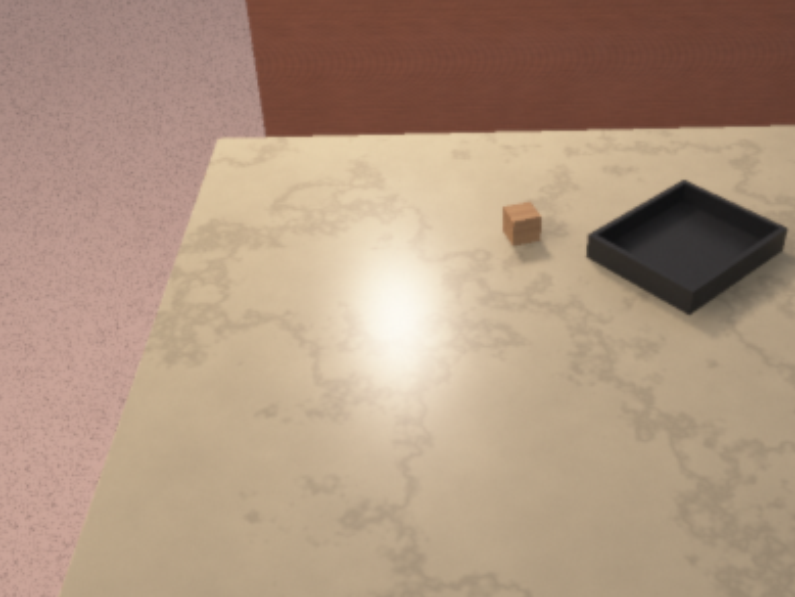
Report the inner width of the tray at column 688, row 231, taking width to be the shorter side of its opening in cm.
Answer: 10.4
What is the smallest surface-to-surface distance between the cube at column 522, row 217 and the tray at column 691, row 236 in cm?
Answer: 4.7
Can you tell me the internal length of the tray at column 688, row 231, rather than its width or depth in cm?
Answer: 12.6
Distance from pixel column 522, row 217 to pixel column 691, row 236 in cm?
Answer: 15.7
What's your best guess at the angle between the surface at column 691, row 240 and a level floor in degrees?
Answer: 0
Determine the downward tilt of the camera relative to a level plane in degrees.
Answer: 38
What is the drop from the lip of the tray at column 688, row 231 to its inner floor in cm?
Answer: 1.9
